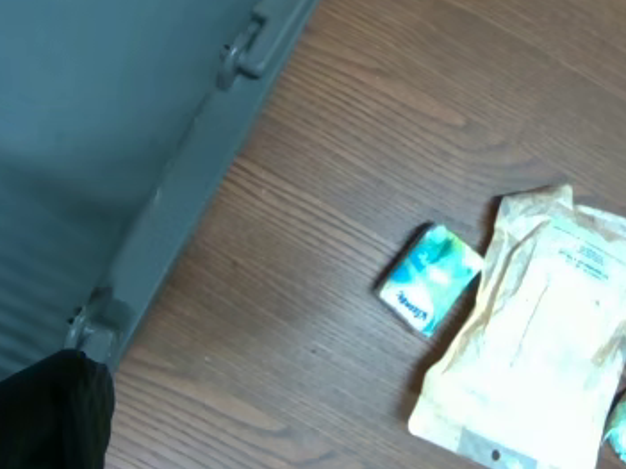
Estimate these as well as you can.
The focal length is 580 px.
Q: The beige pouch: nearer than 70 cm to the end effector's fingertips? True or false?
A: true
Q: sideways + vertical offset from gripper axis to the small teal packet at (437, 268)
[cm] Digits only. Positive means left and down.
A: (-4.5, 18.0)
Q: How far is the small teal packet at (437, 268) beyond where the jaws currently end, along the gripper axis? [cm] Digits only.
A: 29.6
